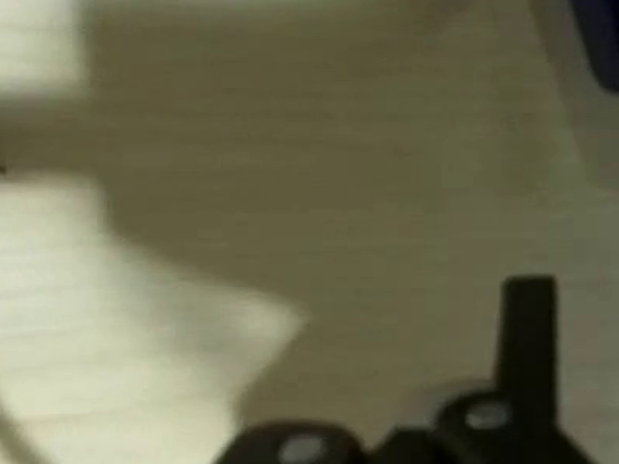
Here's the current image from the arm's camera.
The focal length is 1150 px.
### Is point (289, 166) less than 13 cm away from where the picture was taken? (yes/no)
No

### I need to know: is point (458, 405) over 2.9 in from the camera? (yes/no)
Yes

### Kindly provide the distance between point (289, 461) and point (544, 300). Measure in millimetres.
Around 49 mm, point to point.

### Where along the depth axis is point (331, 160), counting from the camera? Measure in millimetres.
Roughly 192 mm from the viewpoint.

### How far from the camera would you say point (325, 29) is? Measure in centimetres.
18.2 cm or so.

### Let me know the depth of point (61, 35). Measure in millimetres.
It's about 191 mm away.

